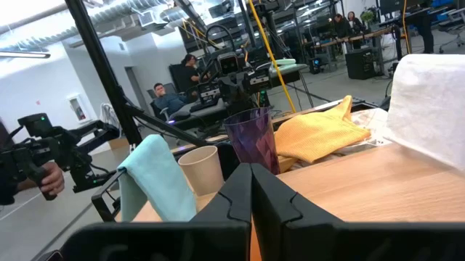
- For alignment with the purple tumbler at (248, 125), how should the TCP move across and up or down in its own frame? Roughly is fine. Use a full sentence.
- To center the purple tumbler at (248, 125) on the tool axis, the gripper moves 1 inch right and 3 inches down.
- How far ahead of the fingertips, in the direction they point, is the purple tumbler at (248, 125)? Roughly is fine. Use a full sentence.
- The forward offset of the purple tumbler at (248, 125) from the gripper's fingertips along the gripper's pointing direction is 11 inches.
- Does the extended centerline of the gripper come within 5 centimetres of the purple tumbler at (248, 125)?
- No
